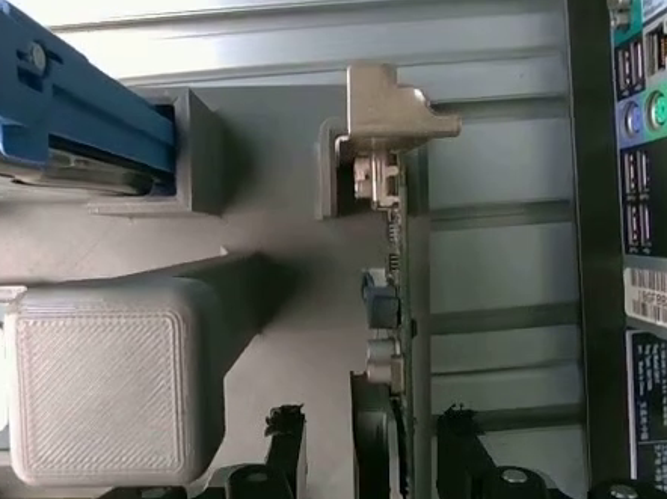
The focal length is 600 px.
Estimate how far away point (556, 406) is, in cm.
23.0
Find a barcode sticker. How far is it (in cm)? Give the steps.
Pixel: (654, 291)
Endpoints: (655, 272), (655, 323)
Size in pixels = 323 - 272 = 51 px
Real size ≈ 1.7 cm
Distance from the camera = focal length · real size / size in pixels = 600 · 1.7 / 51 = 20.0 cm
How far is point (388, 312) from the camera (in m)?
0.150
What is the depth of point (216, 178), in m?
0.209
